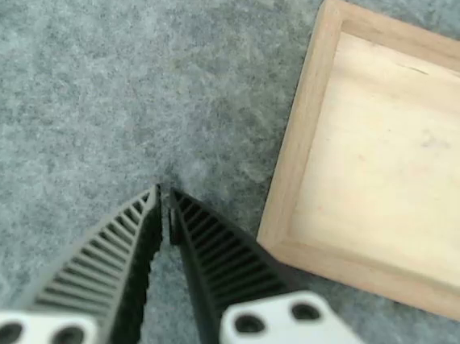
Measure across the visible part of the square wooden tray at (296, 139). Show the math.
Actual span ≈ 12.3 cm
Edge pixels: (355, 287), (425, 29)
Span in pixels = √((425 - 355)² + (287 - 29)²) = 267 px
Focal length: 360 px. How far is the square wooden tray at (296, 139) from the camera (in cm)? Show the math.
Depth = focal length · actual span / span in pixels = 360 · 12.3 / 267 = 16.6 cm
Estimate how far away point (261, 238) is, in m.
0.15
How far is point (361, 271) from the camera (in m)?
0.15
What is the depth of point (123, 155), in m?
0.16
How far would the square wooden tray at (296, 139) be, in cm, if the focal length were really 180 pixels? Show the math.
Depth = focal length · actual span / span in pixels = 180 · 12.3 / 267 = 8.3 cm
